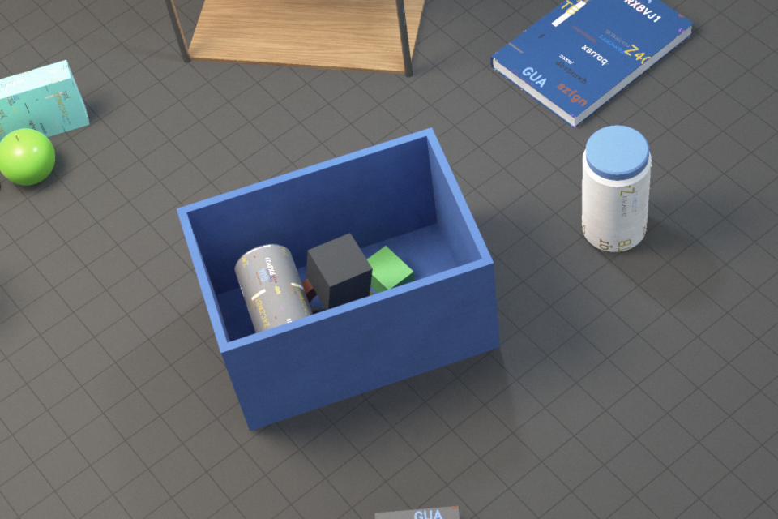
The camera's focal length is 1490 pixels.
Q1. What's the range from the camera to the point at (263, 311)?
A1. ~1.63 m.

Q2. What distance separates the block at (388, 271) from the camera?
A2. ~1.74 m.

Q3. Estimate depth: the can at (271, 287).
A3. ~1.64 m.

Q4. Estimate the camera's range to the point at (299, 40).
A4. ~2.01 m.

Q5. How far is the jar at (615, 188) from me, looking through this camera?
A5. ~1.66 m.

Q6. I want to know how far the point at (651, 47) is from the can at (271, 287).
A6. ~0.62 m.

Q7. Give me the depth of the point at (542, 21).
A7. ~1.96 m.

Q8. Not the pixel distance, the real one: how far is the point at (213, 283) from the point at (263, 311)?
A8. ~0.16 m.

